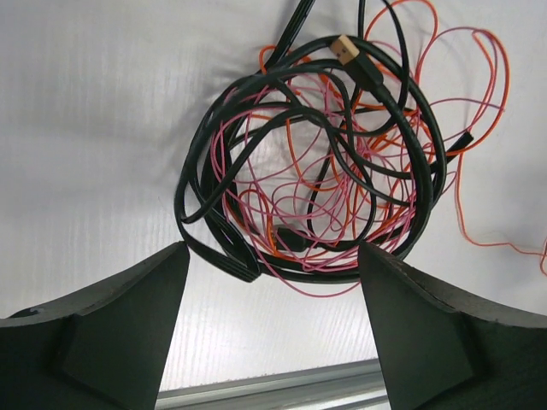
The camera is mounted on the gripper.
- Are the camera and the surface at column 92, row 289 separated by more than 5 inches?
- no
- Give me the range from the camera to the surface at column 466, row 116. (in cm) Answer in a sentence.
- Looking through the camera, the surface at column 466, row 116 is about 26.9 centimeters away.
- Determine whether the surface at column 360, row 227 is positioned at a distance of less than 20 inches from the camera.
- yes
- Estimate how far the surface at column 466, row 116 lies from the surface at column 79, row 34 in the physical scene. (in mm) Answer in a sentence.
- As the crow flies, the surface at column 79, row 34 to the surface at column 466, row 116 is 271 millimeters.
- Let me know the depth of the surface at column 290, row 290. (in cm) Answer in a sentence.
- The camera is separated from the surface at column 290, row 290 by 25.1 centimeters.
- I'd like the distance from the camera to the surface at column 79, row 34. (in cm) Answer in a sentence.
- In this image, the depth of the surface at column 79, row 34 is roughly 15.4 centimeters.
